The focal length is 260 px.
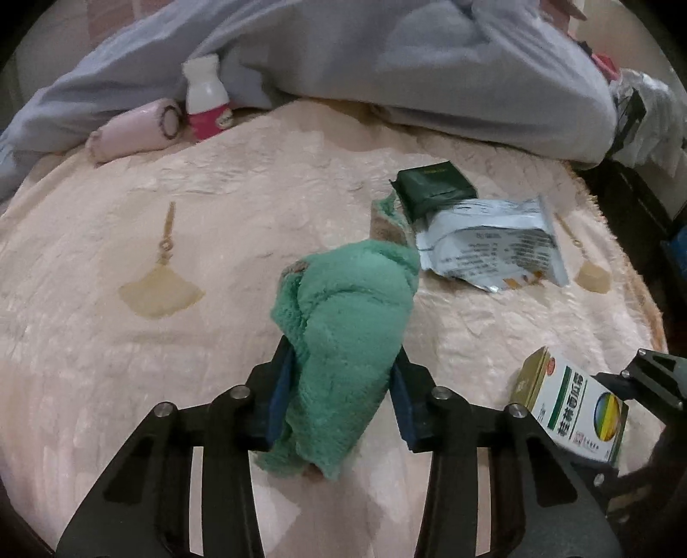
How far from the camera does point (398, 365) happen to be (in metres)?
0.093

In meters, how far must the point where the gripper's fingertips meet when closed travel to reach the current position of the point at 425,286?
0.076

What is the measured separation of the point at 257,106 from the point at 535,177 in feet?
1.083

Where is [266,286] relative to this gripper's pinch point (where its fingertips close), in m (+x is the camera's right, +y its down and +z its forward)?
(-0.047, -0.030, 0.035)

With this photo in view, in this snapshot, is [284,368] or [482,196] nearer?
[284,368]

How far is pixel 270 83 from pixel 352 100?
0.103m

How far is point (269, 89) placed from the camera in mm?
243

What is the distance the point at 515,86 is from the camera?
14.9cm

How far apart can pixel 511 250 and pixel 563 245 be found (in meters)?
0.097

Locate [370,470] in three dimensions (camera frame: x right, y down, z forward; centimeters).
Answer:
(1.6, 9.7, 10.9)

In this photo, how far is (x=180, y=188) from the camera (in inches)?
7.64

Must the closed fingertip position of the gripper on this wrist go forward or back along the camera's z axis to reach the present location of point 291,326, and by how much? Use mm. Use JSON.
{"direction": "back", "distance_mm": 22}

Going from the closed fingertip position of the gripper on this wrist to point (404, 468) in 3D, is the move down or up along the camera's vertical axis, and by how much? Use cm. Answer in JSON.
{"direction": "down", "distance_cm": 6.4}

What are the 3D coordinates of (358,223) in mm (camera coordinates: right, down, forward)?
(14, -42, 195)

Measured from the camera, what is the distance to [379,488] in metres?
0.102

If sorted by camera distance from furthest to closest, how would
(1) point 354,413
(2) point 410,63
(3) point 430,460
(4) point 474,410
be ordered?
(2) point 410,63 → (3) point 430,460 → (1) point 354,413 → (4) point 474,410

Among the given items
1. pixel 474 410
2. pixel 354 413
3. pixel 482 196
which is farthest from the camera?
pixel 482 196

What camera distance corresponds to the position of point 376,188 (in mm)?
214

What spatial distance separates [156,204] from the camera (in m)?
0.185

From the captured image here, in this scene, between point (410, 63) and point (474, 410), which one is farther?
point (410, 63)

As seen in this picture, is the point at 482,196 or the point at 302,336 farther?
the point at 482,196

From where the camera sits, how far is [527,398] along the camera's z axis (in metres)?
0.103

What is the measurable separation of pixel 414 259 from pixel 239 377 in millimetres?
111

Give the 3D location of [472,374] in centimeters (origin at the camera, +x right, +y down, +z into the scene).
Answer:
(8.1, 5.8, 13.9)

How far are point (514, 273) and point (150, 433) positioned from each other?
0.227 meters

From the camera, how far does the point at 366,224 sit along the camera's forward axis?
7.67 inches

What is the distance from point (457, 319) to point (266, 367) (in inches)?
4.89
